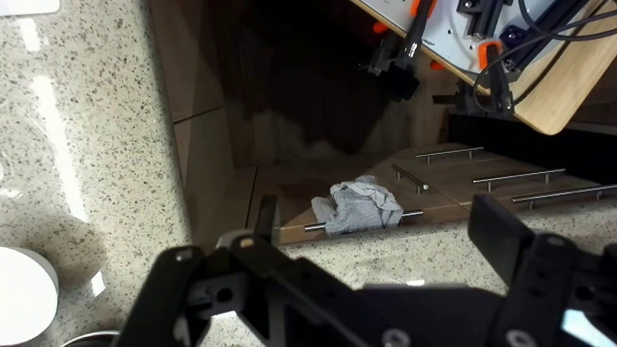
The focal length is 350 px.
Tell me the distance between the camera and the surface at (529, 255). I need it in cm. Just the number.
10.5
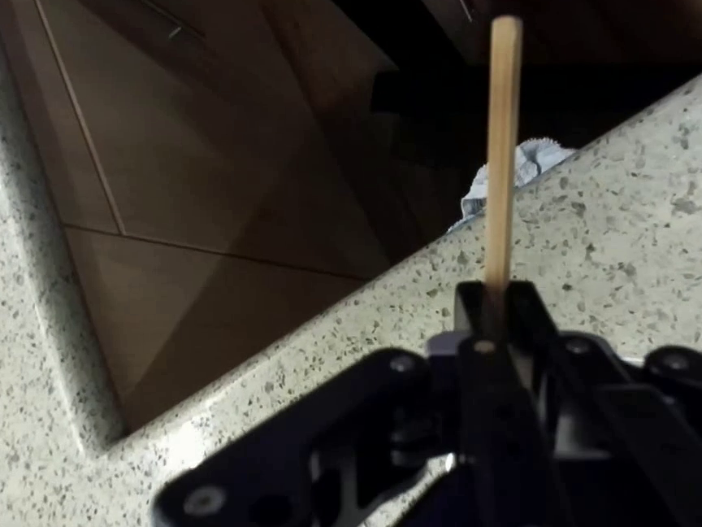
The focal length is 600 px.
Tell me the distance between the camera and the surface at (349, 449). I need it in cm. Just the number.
10.3
